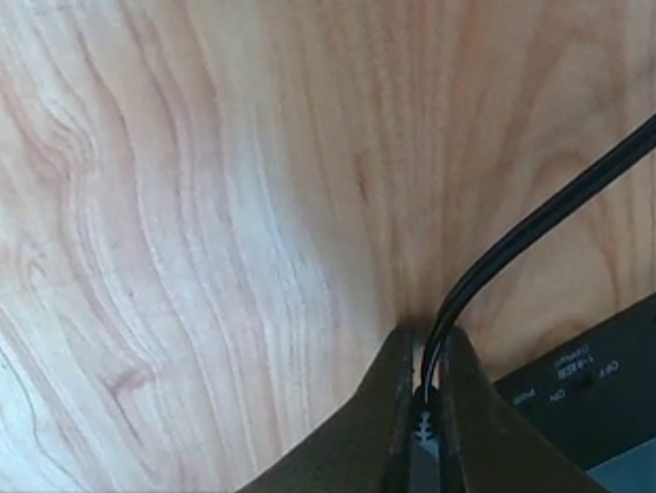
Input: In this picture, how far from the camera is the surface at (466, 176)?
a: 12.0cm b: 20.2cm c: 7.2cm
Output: a
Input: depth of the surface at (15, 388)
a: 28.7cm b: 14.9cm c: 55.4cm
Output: b
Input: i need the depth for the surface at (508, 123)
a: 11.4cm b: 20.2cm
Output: a
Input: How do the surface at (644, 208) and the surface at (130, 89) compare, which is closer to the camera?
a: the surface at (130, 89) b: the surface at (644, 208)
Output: a
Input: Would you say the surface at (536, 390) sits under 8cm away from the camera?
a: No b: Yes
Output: a
